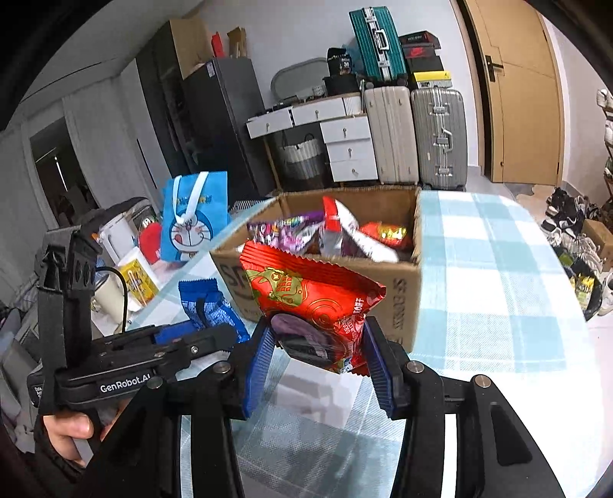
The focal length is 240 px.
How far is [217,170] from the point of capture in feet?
7.162

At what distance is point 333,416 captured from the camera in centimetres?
18.8

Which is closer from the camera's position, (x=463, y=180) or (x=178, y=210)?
(x=178, y=210)

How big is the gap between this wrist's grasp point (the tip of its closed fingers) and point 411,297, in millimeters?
80

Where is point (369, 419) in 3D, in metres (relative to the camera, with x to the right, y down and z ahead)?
(0.047, 0.141, 0.178)

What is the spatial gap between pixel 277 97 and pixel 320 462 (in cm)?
253.9

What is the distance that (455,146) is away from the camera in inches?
51.23

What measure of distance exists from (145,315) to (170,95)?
278.1 centimetres

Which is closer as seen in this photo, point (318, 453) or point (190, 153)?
point (318, 453)

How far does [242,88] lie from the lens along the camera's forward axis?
167.8 centimetres

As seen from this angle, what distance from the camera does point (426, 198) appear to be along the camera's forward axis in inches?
19.27

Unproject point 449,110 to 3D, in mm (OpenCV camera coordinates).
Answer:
(890, -1043, 1152)

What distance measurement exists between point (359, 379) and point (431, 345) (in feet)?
0.278

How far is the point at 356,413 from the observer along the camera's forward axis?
0.186 metres

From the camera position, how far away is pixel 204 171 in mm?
2268

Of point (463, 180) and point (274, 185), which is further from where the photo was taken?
point (274, 185)

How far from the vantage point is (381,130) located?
57.47 inches

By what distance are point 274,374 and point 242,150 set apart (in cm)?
213.1

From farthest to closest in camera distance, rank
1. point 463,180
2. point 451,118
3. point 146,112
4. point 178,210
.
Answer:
point 146,112, point 463,180, point 451,118, point 178,210

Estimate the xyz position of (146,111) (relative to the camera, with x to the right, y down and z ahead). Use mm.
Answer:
(-2238, -2004, 1940)

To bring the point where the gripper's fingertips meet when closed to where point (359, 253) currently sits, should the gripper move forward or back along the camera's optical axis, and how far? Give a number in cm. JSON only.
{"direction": "forward", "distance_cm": 8.4}

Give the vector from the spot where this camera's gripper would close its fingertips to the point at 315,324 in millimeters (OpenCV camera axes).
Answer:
(-2, -10, -28)

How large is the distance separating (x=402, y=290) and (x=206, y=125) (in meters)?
2.477

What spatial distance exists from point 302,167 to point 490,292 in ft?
6.215

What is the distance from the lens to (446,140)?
129.8cm

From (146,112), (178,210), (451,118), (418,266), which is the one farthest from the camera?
(146,112)

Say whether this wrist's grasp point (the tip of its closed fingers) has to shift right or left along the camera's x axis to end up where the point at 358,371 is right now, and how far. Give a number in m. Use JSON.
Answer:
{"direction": "right", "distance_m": 0.024}
